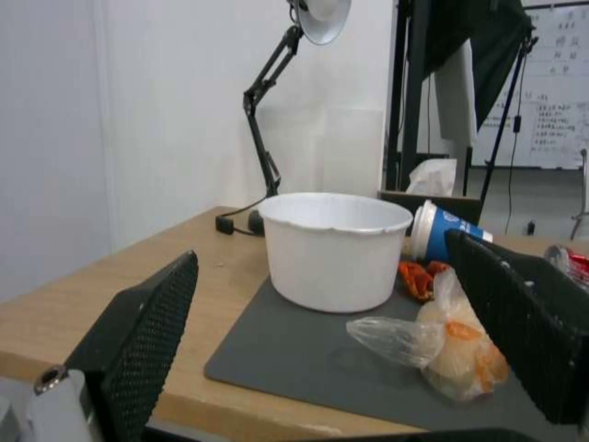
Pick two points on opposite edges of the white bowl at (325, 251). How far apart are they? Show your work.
Actual size ≈ 17.9 cm
Edges: (267, 246), (398, 259)
Size in pixels = √((398 − 267)² + (259 − 246)²) = 132 px
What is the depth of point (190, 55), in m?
0.90
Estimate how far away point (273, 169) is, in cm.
76.0
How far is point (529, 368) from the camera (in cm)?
8.0
